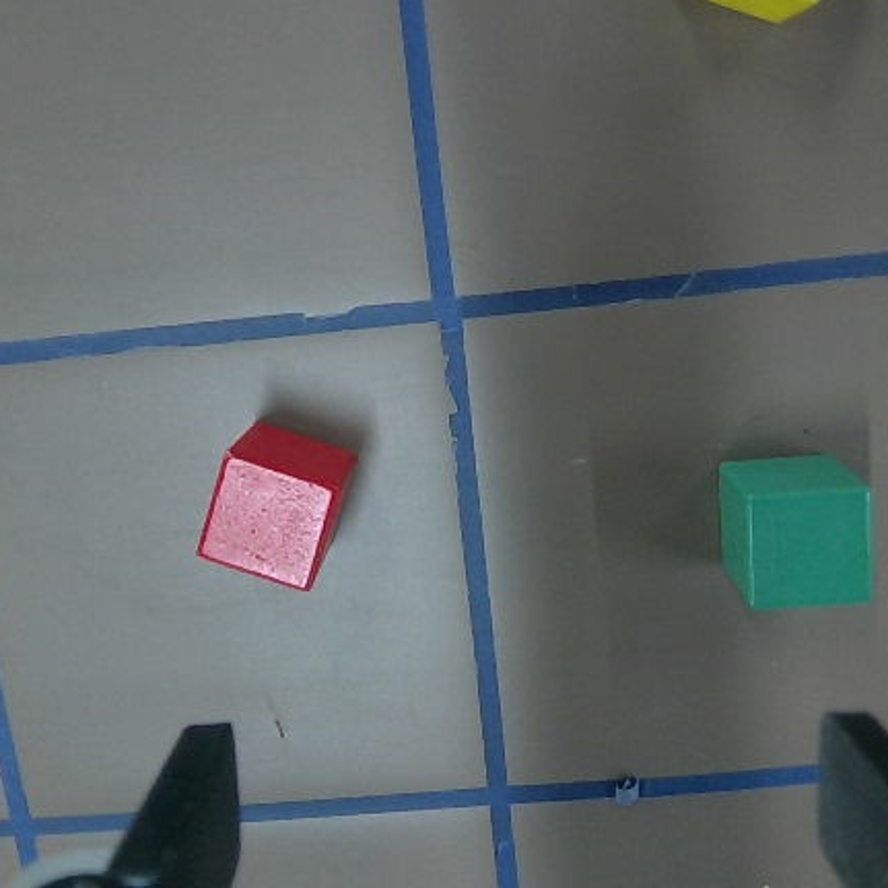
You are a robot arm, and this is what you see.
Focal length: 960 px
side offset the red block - left: 7.9 centimetres
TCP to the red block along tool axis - 21.9 centimetres
